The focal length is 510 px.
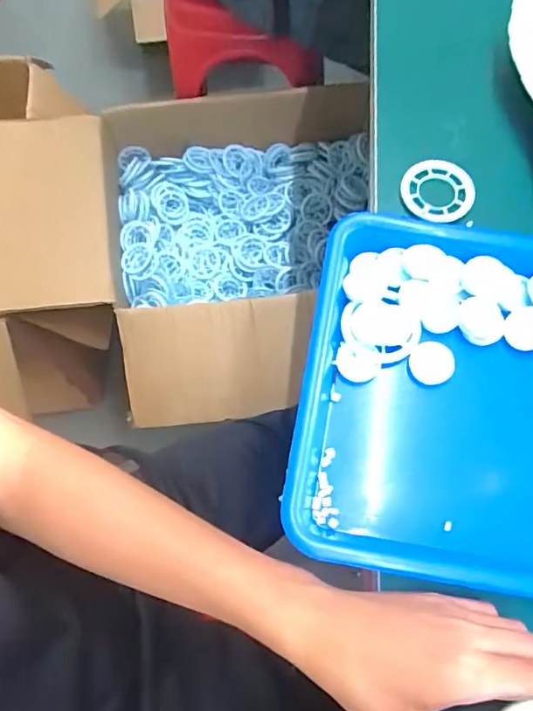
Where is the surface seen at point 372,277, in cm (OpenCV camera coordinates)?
(7.9, -5.5, 38.7)

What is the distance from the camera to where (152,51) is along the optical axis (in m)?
1.415

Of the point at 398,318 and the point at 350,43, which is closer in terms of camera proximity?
the point at 398,318

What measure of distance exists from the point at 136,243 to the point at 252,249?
7.94 inches

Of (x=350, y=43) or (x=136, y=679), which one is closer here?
(x=136, y=679)

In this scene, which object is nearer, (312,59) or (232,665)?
(232,665)

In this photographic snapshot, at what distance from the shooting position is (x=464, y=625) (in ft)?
0.852

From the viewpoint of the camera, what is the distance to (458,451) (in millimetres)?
349

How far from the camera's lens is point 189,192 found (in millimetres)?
972

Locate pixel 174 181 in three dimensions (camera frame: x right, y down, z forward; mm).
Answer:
(-164, -303, 968)

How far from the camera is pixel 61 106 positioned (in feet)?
2.993

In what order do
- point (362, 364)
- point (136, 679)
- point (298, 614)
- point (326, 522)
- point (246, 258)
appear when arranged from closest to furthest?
point (298, 614) < point (326, 522) < point (362, 364) < point (136, 679) < point (246, 258)

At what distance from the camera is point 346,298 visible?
1.260ft

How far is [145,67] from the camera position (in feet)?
4.791

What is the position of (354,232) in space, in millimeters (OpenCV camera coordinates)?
(66, -88, 394)

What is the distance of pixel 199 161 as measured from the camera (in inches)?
38.03

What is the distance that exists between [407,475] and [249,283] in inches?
24.61

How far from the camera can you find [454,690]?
0.761 ft

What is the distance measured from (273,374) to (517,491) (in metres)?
0.447

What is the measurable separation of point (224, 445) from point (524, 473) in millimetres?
335

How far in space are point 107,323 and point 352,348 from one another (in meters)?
0.550

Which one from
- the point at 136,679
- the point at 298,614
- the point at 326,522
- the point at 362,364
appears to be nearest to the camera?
the point at 298,614

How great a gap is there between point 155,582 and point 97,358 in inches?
25.43
